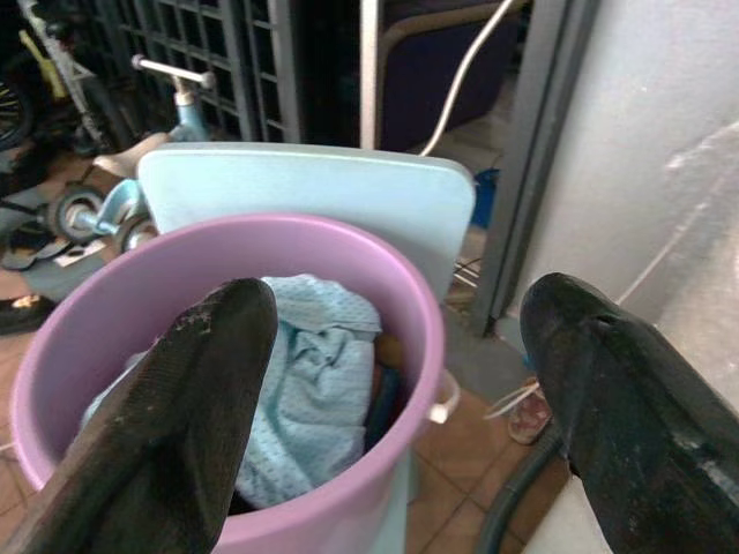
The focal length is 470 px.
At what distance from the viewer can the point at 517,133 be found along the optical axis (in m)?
0.778

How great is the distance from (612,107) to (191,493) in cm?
79.1

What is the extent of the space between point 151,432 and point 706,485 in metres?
0.066

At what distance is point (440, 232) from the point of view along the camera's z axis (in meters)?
0.441

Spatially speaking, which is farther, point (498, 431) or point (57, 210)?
point (57, 210)

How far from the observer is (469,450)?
856mm

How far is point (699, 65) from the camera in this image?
23.29 inches

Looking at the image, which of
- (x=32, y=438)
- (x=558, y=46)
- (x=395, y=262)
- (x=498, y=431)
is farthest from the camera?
(x=498, y=431)

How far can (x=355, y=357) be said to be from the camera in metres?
0.338

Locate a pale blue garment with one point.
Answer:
(307,380)

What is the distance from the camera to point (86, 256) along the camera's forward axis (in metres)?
1.194

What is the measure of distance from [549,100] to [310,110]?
71.3cm

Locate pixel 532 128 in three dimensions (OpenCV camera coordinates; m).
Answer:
(0.258, -0.239, 0.759)

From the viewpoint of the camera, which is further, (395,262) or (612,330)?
(395,262)

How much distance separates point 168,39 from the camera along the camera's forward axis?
132.1 centimetres

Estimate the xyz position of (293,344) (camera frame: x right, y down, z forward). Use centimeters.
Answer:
(-5.8, 5.0, 34.4)

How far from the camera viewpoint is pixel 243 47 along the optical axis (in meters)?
1.150

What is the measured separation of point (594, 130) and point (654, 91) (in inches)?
4.00
